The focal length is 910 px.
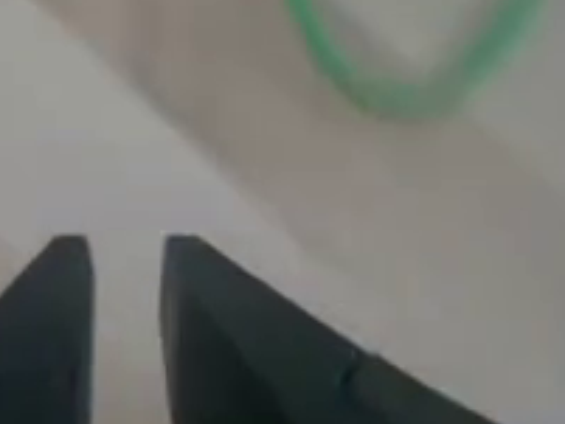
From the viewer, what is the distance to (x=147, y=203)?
20.2cm

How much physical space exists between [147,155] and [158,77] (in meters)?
0.019

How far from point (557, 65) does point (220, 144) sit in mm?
76

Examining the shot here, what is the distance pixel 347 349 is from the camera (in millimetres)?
84

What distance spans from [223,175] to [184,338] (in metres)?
0.113

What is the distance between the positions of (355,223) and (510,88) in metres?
0.046

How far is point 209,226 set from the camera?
20.3cm

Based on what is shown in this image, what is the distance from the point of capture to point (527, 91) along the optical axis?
0.723 feet

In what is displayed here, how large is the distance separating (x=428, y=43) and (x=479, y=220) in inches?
1.60

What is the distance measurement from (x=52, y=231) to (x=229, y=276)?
0.353ft

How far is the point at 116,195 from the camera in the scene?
201 mm

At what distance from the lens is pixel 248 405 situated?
7.9cm

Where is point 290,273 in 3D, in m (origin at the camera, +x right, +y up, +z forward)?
(0.001, -0.013, 0.205)

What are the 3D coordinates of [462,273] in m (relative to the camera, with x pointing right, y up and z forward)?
(0.036, -0.013, 0.211)

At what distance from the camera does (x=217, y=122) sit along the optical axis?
8.18 inches

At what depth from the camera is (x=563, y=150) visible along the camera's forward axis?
219mm

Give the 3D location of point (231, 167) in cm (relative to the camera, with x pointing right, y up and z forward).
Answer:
(-1.1, 1.0, 20.6)

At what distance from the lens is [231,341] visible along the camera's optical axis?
83 mm
